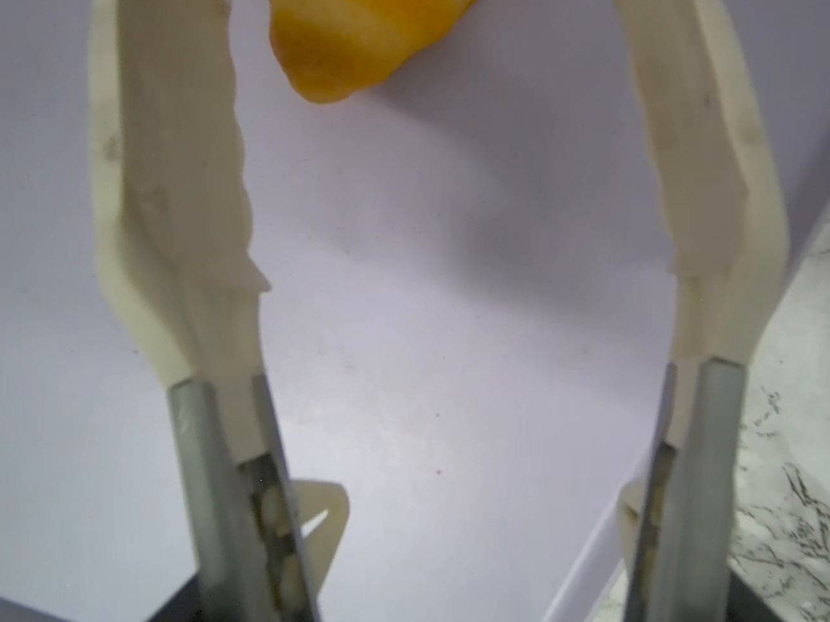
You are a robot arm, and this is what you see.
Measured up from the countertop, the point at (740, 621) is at 0.096 metres.
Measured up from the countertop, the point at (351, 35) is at 0.030 metres.
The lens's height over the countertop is 0.147 metres.
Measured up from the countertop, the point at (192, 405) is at 0.086 metres.
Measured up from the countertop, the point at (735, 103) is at 0.077 metres.
